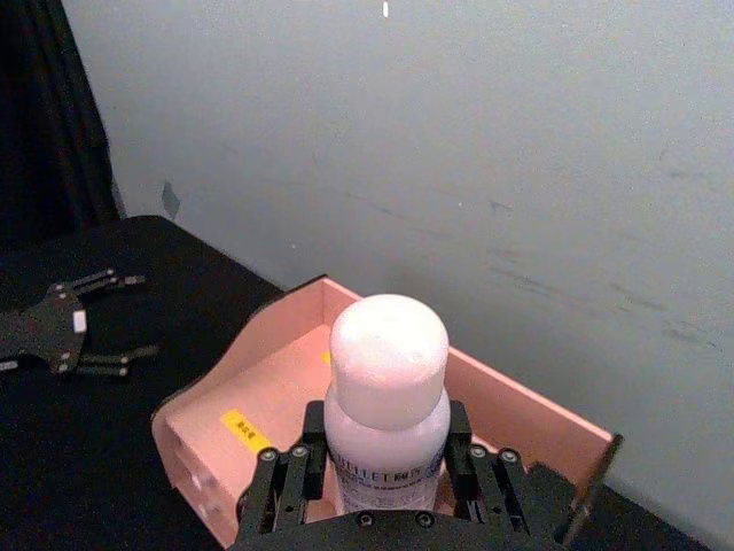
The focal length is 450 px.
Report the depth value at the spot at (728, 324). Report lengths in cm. 30.4
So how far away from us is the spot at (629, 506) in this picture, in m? 0.387
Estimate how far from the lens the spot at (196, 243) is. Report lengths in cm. 76.5
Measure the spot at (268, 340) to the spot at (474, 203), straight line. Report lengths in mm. 221
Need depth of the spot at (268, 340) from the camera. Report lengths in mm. 409
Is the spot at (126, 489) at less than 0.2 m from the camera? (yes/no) No.
